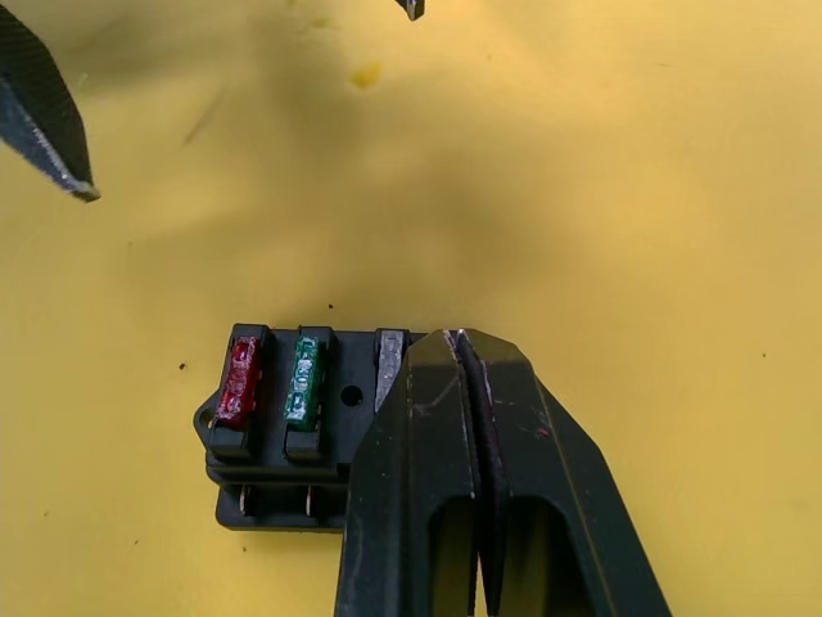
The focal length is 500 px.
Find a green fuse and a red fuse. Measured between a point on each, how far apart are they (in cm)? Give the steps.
Green fuse: at (303, 391), depth ≈ 11.7 cm
Red fuse: at (235, 405), depth ≈ 11.6 cm
Difference in the image plane ≈ 1.6 cm
Depth difference = 11.7 - 11.6 = 0.1 cm
Total distance = √(difference in the image plane² + depth difference²) = √(1.6² + 0.1²) = 1.6 cm
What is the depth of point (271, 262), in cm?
16.0
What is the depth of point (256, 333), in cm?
12.8
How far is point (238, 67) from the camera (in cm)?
19.9
